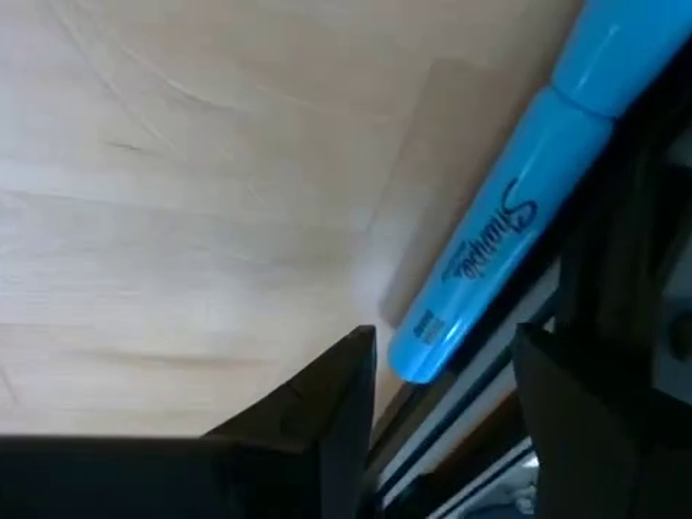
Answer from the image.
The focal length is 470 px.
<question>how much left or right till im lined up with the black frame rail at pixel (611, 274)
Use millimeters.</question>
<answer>39 millimeters to the right or so.</answer>
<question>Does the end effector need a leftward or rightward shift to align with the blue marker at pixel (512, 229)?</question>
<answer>Easy: right.</answer>
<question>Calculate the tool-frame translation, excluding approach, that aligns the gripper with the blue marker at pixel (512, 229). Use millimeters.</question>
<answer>Move the gripper 19 millimeters to the right and 22 millimeters up.</answer>
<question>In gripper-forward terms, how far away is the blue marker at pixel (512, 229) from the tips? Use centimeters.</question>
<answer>Around 1.7 centimeters forward.</answer>
